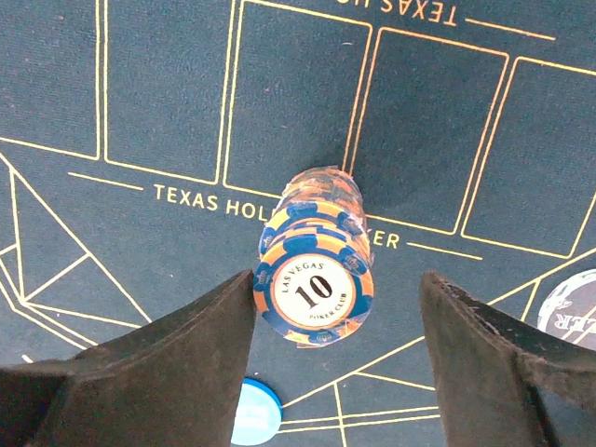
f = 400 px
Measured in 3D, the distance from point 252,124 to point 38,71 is 0.108 meters.
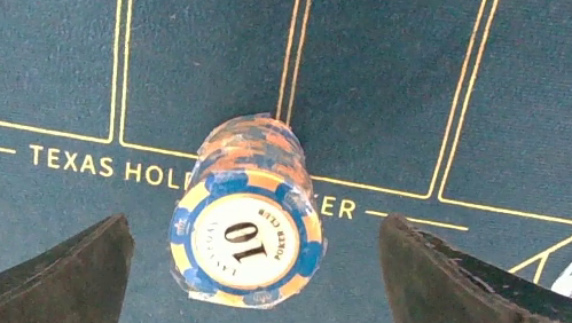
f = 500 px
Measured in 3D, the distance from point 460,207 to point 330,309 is 0.068 meters.
